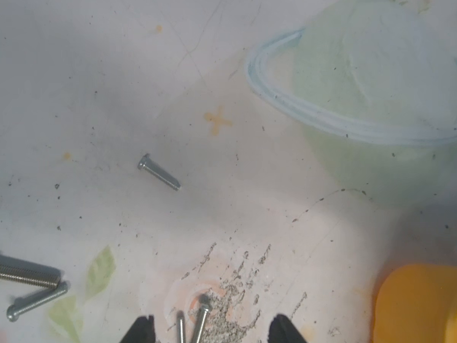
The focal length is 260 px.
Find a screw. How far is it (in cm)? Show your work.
Pixel: (147, 163)
Edges: (141, 159), (178, 181)
Apparent size = √((178 − 141)² + (181 − 159)²) = 43 px
Physical size ≈ 3.1 cm
Depth = focal length × physical size / apparent size = 260 × 3.1 / 43 = 18.7 cm
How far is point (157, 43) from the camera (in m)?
0.200
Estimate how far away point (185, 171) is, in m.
0.193
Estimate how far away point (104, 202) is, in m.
0.178
